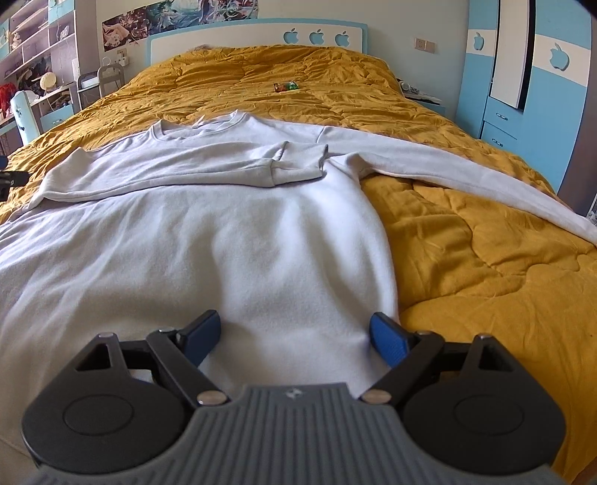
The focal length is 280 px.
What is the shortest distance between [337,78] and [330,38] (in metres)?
0.58

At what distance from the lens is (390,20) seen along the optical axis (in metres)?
1.40

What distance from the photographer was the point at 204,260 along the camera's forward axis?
0.17 meters

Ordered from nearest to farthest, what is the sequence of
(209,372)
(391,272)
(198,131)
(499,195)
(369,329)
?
(209,372), (369,329), (391,272), (499,195), (198,131)

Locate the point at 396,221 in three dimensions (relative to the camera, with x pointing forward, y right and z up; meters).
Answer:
(0.216, 0.082, 0.025)

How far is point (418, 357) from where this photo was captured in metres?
0.08

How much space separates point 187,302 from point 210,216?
91 mm

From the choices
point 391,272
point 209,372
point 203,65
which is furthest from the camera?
point 203,65

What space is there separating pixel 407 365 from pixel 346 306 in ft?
0.24

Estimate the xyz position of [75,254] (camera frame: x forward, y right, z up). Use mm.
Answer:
(171, -174, -2)

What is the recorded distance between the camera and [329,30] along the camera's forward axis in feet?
4.76

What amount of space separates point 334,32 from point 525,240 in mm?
1953

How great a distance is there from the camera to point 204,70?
4.192ft

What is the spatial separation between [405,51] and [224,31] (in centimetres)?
129.4

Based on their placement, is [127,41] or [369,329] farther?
[127,41]

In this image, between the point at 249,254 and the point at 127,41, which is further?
the point at 127,41

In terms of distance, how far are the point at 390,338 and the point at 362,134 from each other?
1.296 feet

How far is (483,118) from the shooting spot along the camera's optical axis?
147.4cm

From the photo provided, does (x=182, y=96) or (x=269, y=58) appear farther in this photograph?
(x=269, y=58)

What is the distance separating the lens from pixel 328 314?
0.457ft

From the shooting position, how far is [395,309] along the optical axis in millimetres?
144

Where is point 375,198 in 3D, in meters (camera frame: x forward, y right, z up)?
(0.251, 0.075, 0.050)

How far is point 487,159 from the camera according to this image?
38.5cm
